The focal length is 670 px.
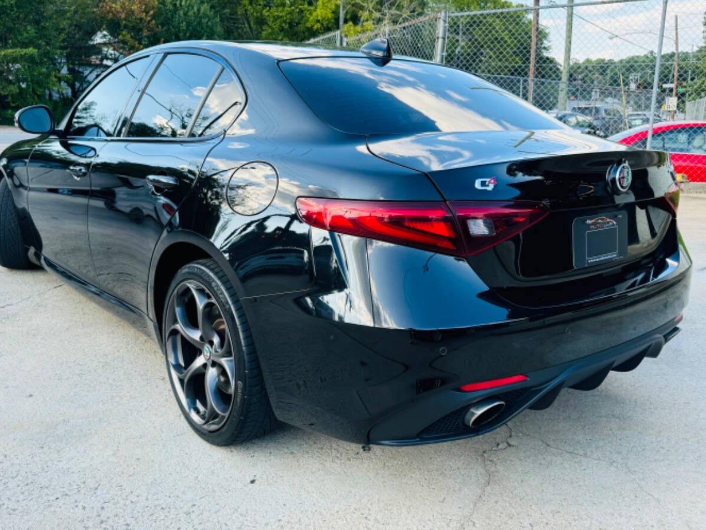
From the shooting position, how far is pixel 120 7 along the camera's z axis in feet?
124

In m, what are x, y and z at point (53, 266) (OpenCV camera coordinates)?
(-1.80, 0.01, 4.06)

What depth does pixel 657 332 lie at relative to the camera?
2474 mm

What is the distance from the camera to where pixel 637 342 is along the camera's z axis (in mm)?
2371

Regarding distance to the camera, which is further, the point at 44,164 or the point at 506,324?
the point at 44,164

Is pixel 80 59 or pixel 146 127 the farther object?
pixel 80 59

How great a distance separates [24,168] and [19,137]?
18.2 metres

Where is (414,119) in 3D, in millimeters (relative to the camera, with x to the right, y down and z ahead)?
(231, -547, 2535)

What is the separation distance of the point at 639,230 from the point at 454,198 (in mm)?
892

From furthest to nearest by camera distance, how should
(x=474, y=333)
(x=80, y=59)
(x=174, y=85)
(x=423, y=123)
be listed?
(x=80, y=59) > (x=174, y=85) > (x=423, y=123) > (x=474, y=333)

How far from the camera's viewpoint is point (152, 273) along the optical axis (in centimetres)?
283

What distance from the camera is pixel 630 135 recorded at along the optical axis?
10.3 m

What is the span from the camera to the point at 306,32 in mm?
48636

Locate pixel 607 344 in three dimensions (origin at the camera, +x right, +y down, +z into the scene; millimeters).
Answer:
(847, 264, 2246)

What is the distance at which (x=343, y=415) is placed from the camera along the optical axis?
6.77 ft

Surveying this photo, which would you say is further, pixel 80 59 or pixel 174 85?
pixel 80 59

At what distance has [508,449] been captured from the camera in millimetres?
2607

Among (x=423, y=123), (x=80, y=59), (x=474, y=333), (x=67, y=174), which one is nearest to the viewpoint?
(x=474, y=333)

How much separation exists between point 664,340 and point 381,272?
4.15 ft

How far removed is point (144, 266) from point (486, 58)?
11.9 metres

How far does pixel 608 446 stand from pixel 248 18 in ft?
181

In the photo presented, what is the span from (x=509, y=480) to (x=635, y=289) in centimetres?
80

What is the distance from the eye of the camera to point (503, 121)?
279 cm
